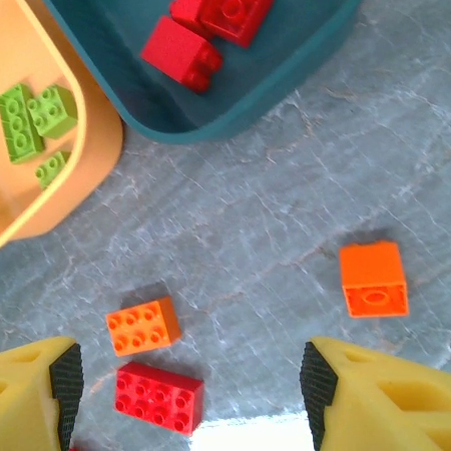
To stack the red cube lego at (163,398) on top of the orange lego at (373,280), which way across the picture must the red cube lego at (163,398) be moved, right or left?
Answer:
Right
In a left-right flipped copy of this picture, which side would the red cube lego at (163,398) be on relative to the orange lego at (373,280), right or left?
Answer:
Right
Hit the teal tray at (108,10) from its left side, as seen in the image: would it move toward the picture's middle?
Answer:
Yes
